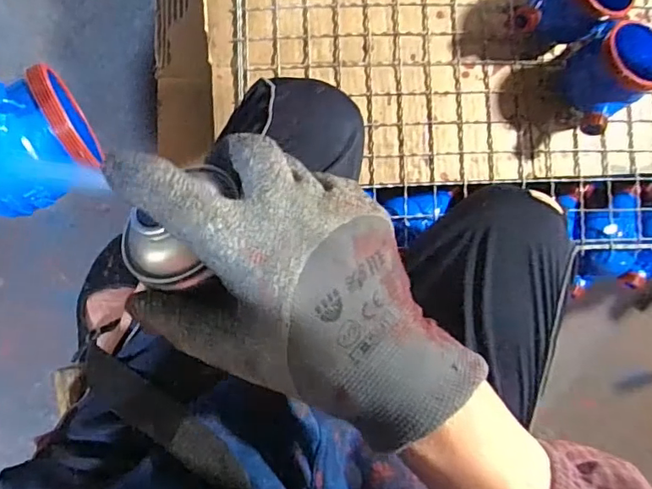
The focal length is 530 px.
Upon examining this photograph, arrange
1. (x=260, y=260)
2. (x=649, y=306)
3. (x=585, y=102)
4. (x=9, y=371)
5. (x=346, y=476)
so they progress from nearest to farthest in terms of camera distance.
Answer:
1. (x=260, y=260)
2. (x=346, y=476)
3. (x=585, y=102)
4. (x=9, y=371)
5. (x=649, y=306)

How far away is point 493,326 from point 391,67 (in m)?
0.320

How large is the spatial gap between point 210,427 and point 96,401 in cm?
9.9

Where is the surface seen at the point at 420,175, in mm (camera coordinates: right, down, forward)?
(106, -80, 623)

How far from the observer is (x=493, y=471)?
0.236 meters

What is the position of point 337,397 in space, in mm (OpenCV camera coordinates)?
(4, 62, 220)

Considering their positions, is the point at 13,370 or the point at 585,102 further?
the point at 13,370

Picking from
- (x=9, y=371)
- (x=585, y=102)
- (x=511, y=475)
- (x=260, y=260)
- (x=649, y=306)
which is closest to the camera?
(x=260, y=260)

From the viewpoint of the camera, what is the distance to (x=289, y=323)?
20.3cm

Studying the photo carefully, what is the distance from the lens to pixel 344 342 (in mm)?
213

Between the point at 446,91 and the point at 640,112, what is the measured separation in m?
0.248

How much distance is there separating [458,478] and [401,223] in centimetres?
40.3

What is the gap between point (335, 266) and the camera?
210 mm

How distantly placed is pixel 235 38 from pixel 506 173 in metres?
0.350

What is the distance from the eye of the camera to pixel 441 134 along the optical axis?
2.070 feet

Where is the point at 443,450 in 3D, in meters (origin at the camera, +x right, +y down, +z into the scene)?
(0.048, 0.086, 0.231)

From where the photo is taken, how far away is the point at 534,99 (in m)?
0.659

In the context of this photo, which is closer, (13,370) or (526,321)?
(526,321)

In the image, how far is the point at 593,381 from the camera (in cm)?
90.3

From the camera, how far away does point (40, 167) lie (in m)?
0.296

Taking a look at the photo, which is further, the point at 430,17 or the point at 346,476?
the point at 430,17

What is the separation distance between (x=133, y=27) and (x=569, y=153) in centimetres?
61.5

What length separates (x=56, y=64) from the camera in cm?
70.5
